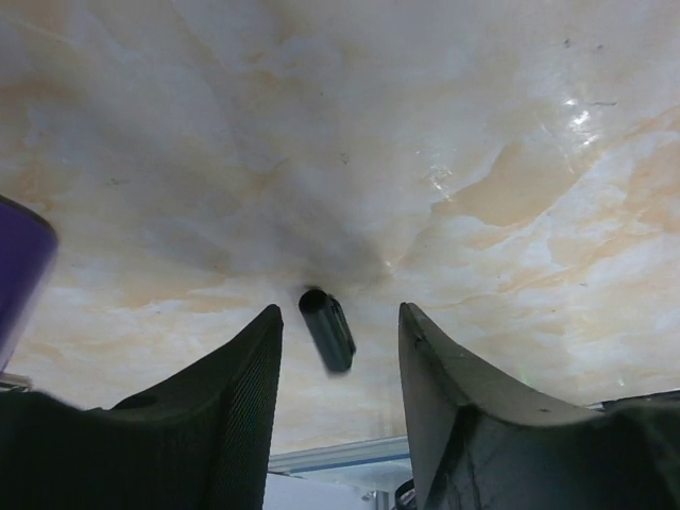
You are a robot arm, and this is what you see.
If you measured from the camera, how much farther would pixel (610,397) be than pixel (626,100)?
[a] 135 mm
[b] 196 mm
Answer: [b] 196 mm
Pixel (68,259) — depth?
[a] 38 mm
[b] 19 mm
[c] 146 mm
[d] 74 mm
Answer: [c] 146 mm
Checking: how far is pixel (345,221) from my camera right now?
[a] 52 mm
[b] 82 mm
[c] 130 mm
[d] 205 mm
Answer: [c] 130 mm
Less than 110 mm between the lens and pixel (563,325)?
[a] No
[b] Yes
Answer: [a] No
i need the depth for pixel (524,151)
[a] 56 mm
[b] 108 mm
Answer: [b] 108 mm
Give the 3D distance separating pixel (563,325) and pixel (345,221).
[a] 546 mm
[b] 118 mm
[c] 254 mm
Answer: [b] 118 mm
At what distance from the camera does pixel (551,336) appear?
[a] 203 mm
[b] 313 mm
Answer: [a] 203 mm
